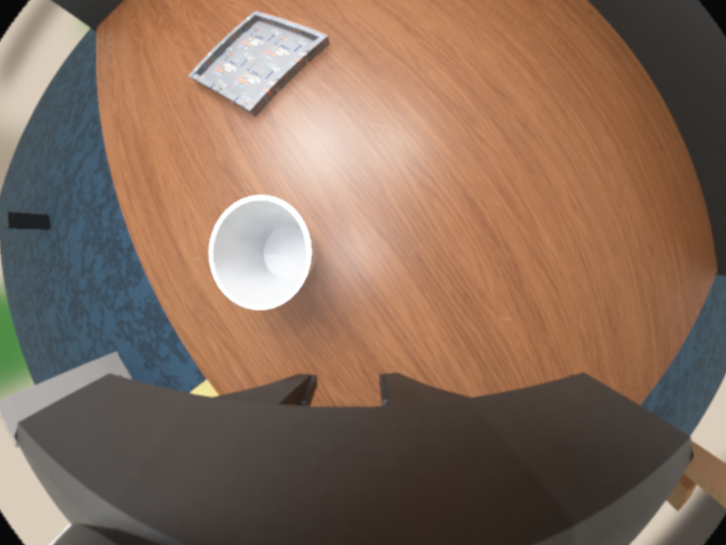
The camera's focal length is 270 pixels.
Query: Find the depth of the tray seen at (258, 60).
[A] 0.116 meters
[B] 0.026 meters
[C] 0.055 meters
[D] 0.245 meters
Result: D
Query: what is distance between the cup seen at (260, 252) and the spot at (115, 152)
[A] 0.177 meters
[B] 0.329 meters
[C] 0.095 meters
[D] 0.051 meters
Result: B
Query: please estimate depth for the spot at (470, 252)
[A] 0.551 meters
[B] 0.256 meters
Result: B
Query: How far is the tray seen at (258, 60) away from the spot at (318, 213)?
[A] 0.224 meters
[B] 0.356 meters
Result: A
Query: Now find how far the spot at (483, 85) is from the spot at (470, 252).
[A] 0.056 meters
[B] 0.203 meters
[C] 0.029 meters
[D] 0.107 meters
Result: B
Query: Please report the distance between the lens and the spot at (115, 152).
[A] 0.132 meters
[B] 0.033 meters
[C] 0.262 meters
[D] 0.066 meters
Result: C
